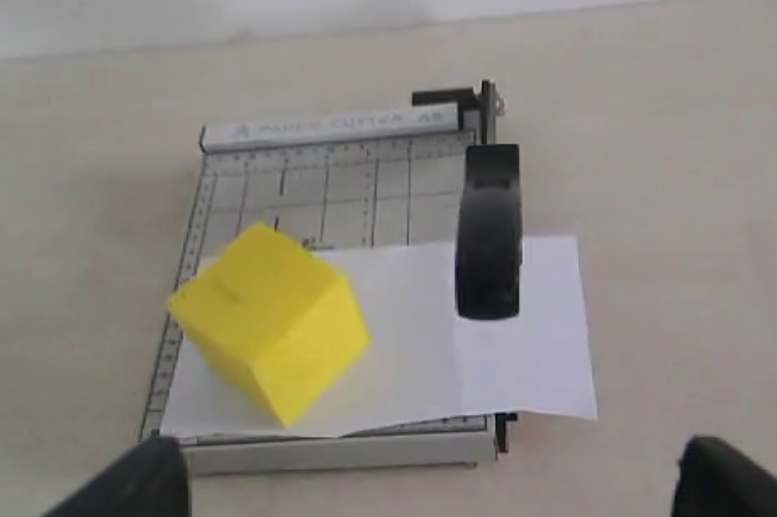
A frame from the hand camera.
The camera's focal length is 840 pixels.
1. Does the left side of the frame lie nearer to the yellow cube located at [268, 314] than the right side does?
Yes.
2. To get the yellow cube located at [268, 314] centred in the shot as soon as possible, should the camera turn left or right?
Left.
